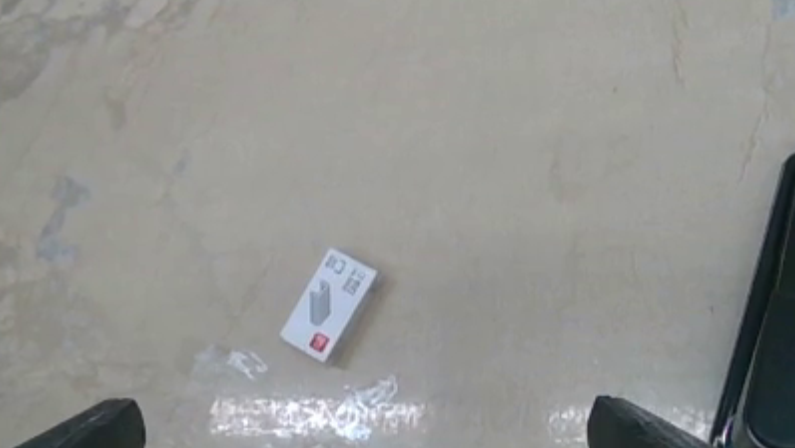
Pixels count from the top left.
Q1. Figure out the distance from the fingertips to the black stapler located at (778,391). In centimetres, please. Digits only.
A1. 19.9

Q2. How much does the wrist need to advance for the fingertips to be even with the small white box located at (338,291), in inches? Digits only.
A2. 7.4

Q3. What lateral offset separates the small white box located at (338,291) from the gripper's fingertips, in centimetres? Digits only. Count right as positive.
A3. -1.5

